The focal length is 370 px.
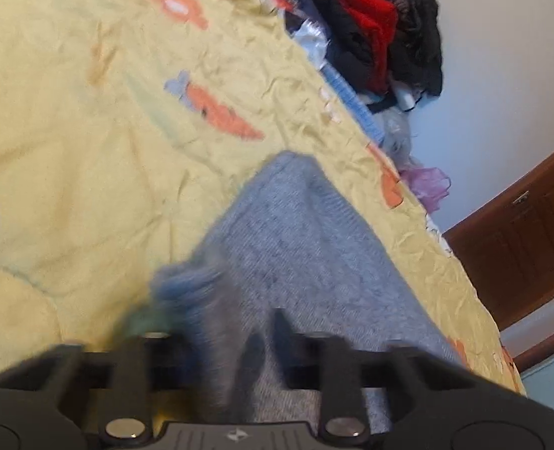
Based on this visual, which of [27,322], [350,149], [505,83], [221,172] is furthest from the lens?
[505,83]

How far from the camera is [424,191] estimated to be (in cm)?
206.8

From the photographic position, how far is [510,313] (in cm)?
234.5

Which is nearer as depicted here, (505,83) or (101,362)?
(101,362)

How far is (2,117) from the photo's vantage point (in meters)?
0.132

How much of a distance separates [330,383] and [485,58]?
2547 millimetres

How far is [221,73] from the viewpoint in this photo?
355mm

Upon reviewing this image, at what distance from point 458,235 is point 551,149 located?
0.901 meters

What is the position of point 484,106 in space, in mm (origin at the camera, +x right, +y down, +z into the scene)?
(1349, -749, 2052)

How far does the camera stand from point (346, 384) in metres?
0.077

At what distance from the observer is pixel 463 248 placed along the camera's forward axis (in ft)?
7.710

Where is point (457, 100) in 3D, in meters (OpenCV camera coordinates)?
(1.167, -0.786, 2.106)

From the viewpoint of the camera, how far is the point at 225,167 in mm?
252

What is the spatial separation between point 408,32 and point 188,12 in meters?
1.660

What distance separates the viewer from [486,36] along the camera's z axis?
6.246 feet

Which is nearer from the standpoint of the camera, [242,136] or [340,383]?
[340,383]

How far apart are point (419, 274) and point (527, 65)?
2.263 m

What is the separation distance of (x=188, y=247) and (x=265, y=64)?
1.200ft

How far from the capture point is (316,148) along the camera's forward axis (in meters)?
0.433

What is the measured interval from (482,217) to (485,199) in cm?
12.5

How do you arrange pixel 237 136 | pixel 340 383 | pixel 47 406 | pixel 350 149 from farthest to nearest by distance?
1. pixel 350 149
2. pixel 237 136
3. pixel 340 383
4. pixel 47 406

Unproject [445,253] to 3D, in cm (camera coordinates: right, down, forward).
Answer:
(33.0, 5.3, 68.0)

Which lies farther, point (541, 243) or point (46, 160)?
point (541, 243)
